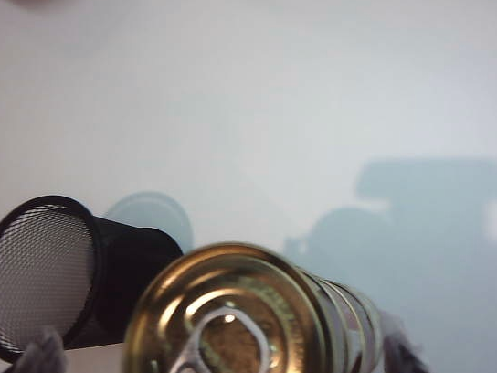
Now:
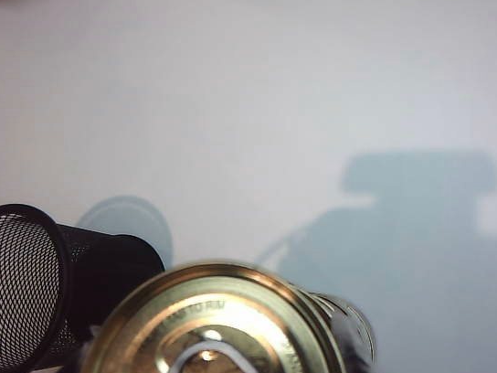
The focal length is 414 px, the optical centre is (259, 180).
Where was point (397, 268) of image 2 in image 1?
[405, 263]
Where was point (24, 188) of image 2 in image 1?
[53, 184]
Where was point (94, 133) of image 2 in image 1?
[120, 133]
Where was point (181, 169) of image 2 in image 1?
[201, 168]
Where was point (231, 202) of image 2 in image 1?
[249, 199]
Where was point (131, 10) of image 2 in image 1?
[155, 17]
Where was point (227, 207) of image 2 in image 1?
[245, 203]
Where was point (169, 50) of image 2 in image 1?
[191, 56]
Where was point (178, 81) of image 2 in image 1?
[200, 85]
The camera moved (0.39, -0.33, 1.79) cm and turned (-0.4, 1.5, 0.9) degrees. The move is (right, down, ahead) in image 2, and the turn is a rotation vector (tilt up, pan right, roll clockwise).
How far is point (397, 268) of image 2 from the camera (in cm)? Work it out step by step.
In image 1: (405, 263)
Lens distortion: small
Corrected for the turn = (405, 263) rotated by (0.4, -1.5, -0.9) degrees = (394, 257)
Parallax in y = 257 - 268 = -11 px
Pixels from centre = 257 - 180 = 77 px
Depth = (focal length * move down - pixels from centre * move ahead) / parallax = (414 * (-0.33) - 77 * 1.79) / (-11) = (-136.62 - 137.83) / (-11) = -274.45 / (-11) = 24.9 cm
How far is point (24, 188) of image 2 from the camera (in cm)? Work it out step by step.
In image 1: (53, 184)
Lens distortion: small
Corrected for the turn = (53, 184) rotated by (0.4, -1.5, -0.9) degrees = (39, 185)
Parallax in x = 39 - 24 = 15 px
Pixels from centre = 39 - 259 = -220 px
Depth = (focal length * move right - pixels from centre * move ahead) / parallax = (414 * 0.39 - (-220) * 1.79) / 15 = (161.46 - (-393.8)) / 15 = 555.26 / 15 = 37.0 cm
